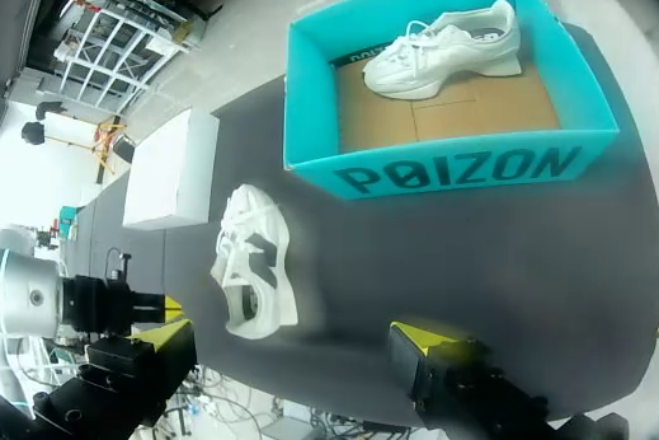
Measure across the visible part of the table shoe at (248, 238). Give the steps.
Actual size ≈ 28.2 cm
Endpoints: (242, 184), (259, 339)
Size in the image = sqrt((259 - 242)^2 + (339 - 184)^2) = 156 px
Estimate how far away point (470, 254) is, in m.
0.314
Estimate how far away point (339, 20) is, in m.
0.342
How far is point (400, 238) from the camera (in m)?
0.377
